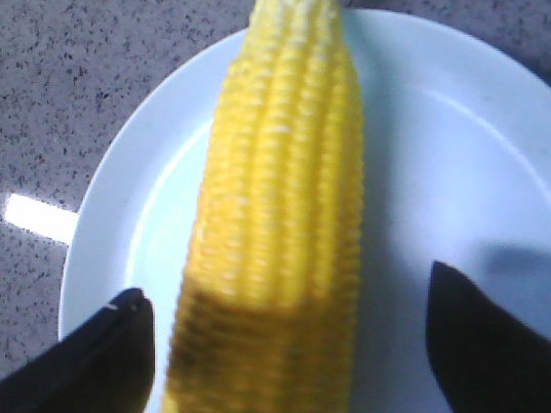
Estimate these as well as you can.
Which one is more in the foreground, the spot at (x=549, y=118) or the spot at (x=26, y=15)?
spot at (x=549, y=118)
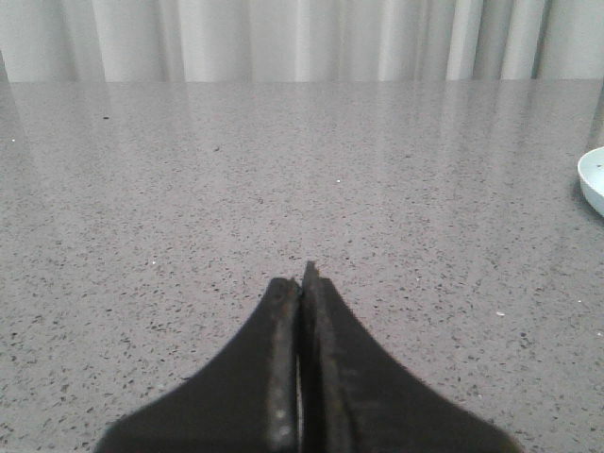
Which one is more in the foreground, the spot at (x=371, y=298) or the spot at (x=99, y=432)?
spot at (x=99, y=432)
